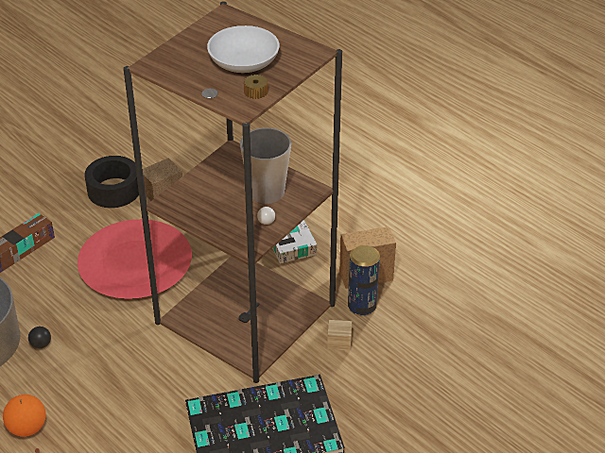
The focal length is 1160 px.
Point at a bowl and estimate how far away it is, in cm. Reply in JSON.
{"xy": [243, 48], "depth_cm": 175.2}
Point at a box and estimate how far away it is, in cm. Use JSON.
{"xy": [296, 244], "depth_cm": 221.1}
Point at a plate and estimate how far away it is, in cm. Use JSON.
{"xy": [126, 260], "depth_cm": 221.2}
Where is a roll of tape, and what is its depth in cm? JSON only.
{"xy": [114, 191], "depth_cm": 230.1}
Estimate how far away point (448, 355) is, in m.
2.045
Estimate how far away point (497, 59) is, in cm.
271.2
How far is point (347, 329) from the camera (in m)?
2.039
